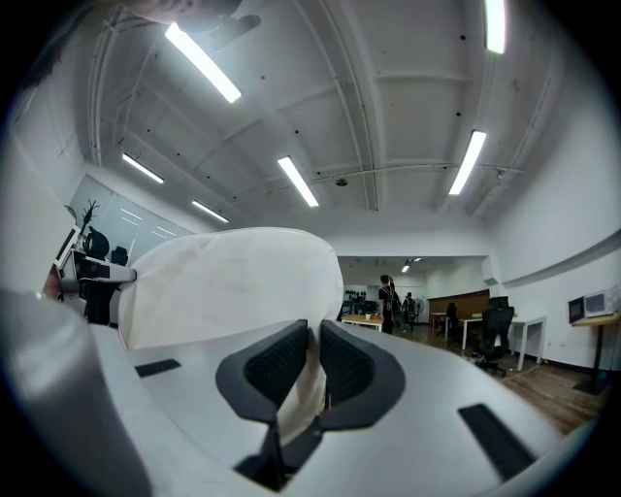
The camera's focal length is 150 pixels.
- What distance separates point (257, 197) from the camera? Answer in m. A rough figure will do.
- approximately 4.12 m
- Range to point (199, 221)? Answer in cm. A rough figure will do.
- approximately 412 cm
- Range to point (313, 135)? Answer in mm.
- approximately 2164 mm
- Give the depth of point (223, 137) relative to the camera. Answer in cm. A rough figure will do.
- approximately 227 cm
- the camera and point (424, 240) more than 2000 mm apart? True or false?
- true
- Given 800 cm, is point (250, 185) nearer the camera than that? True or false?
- true
